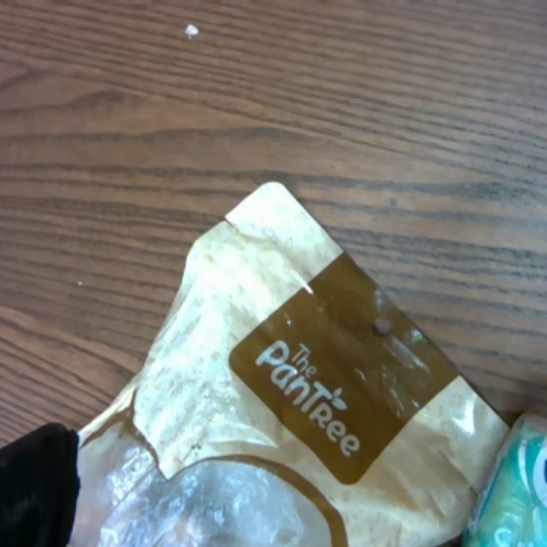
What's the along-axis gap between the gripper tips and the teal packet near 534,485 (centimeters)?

About 5.4 centimeters.

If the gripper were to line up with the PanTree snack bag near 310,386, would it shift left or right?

Left.

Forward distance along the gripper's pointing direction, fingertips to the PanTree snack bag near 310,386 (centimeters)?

About 8.2 centimeters.

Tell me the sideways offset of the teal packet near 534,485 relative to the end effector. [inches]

2.7 inches to the right.

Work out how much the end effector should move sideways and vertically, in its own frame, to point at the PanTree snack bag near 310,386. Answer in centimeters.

1.1 centimeters to the left and 4.8 centimeters down.

